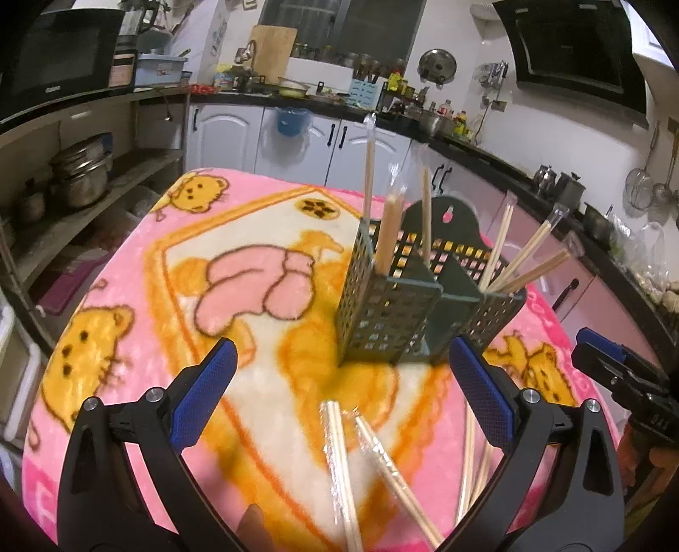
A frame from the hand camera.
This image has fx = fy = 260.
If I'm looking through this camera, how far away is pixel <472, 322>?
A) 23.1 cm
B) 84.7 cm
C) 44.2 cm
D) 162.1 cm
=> A
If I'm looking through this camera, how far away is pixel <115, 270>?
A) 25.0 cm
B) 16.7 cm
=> A
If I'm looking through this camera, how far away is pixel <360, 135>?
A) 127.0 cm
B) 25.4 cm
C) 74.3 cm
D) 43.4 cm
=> A
